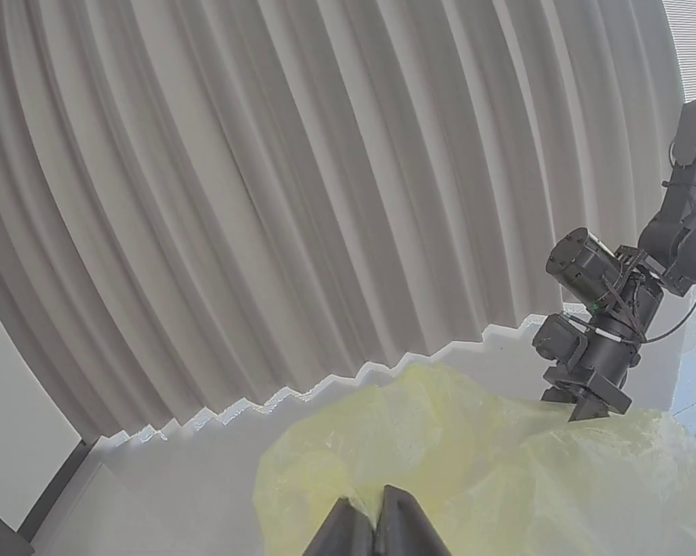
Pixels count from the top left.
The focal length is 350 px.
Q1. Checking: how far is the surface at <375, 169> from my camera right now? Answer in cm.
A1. The depth is 122.1cm.

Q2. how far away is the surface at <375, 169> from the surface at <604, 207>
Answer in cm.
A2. Straight line: 99.8cm.

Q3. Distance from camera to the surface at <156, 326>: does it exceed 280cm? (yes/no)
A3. No.

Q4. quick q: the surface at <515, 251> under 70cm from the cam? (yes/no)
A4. No.

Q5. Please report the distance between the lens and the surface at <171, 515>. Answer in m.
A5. It's 1.087m away.

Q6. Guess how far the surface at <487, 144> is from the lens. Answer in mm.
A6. The camera is 1177mm from the surface at <487, 144>.

